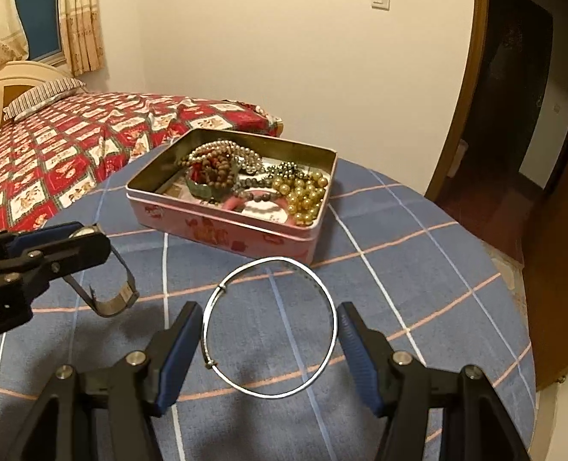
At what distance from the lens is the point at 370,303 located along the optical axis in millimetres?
207

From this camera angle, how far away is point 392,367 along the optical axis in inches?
2.80

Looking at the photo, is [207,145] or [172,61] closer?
[207,145]

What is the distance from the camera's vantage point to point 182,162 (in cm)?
29.8

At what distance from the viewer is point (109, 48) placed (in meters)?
1.432

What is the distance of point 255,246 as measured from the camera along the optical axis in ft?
0.736

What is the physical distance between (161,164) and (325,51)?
124.0cm

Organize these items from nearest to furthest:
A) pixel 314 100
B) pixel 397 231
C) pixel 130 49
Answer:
1. pixel 397 231
2. pixel 314 100
3. pixel 130 49

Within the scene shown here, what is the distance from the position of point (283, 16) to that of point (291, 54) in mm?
236

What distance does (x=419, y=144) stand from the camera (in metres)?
1.156

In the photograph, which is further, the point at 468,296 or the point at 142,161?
the point at 142,161

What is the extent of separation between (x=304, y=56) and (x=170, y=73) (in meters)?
1.205

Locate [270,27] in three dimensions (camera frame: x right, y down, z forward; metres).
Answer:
(-0.053, -1.149, 1.149)

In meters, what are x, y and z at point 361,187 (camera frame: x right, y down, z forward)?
(0.100, -0.055, 0.327)

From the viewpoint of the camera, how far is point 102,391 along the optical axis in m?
0.056

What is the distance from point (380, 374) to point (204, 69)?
1977 millimetres

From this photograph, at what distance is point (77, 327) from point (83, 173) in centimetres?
29.0

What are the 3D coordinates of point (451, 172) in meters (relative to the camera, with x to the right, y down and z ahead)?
(1.280, -0.444, 1.664)

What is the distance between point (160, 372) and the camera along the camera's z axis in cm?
6.6

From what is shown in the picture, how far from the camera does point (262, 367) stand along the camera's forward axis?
16.3 centimetres

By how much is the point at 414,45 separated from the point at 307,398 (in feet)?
4.397

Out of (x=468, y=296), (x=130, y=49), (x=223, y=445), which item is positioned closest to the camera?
(x=223, y=445)

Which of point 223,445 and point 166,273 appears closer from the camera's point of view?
point 223,445
